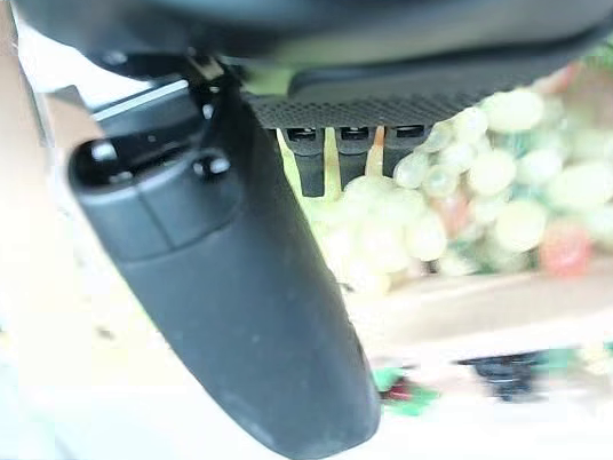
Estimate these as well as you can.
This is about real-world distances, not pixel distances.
The segment joining point (311, 355) and point (244, 335) has a length of 1.7 cm.
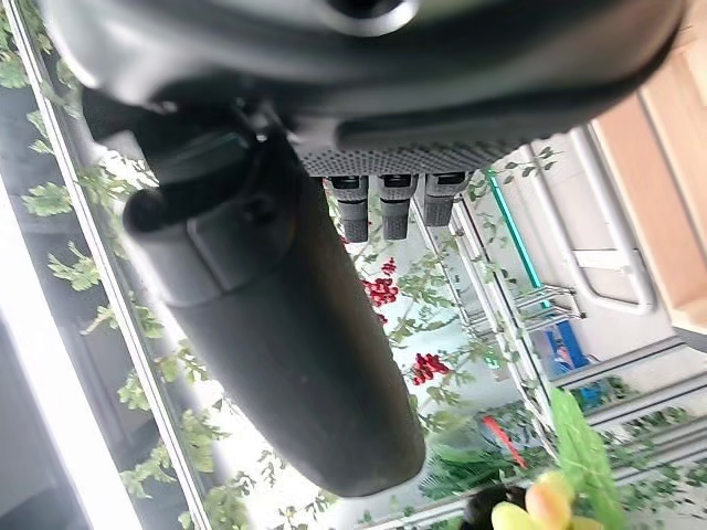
The segment joining point (303, 425) and point (325, 422) has a length of 0.4 cm.
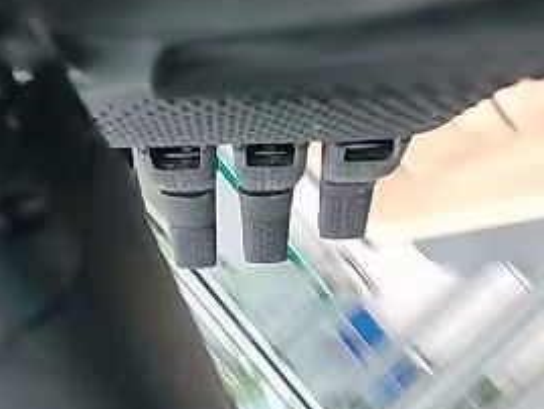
The segment joining point (144, 324) and point (257, 132) has a length of 4.7 cm.
